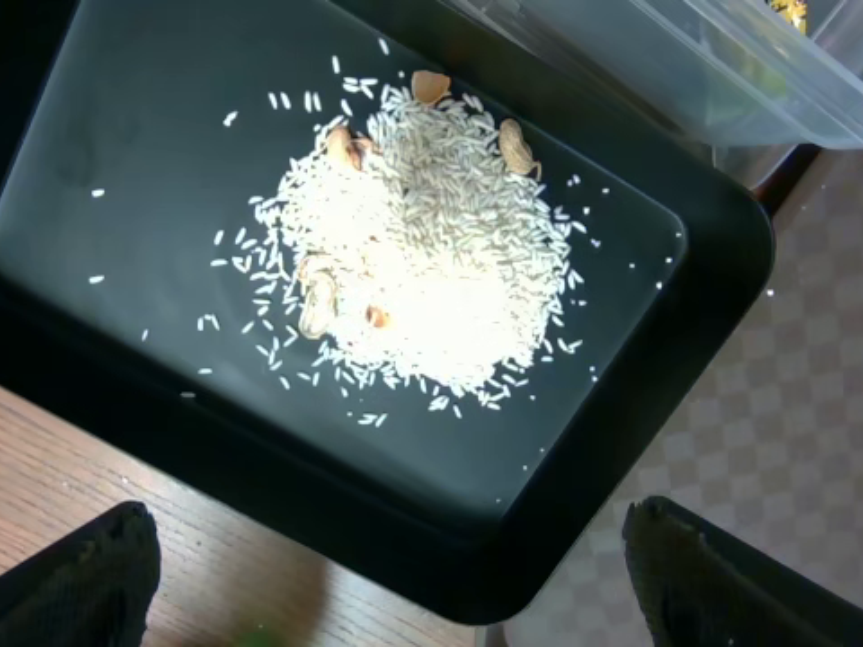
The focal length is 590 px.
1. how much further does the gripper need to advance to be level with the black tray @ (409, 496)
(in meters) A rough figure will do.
0.13 m
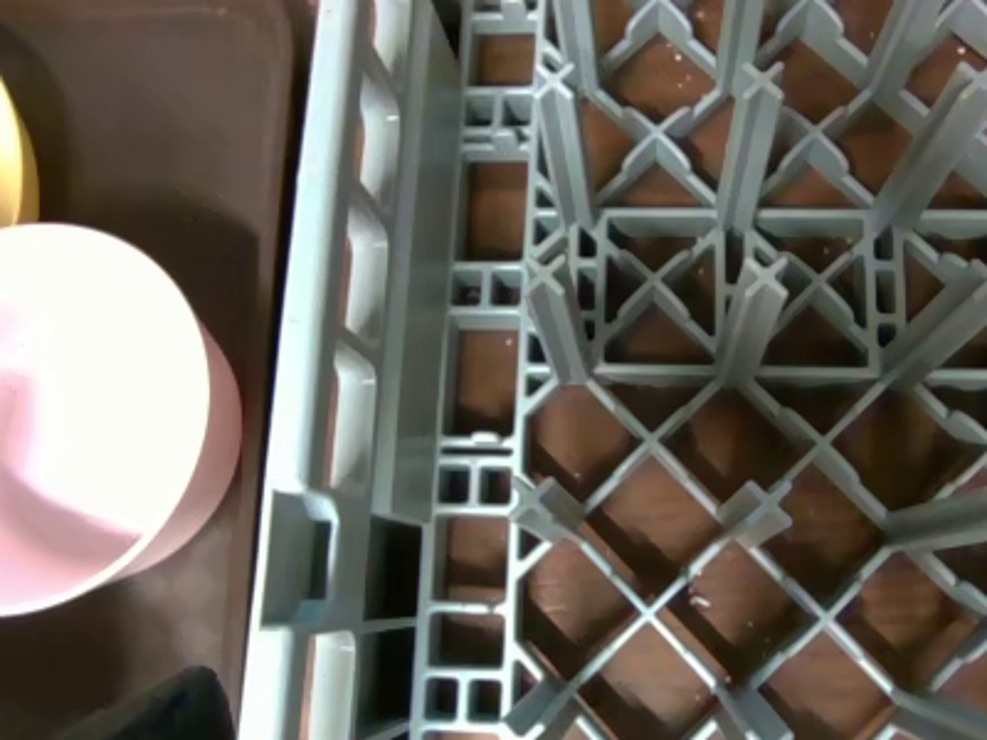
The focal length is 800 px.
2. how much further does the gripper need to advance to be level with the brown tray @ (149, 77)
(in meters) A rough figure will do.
0.27 m
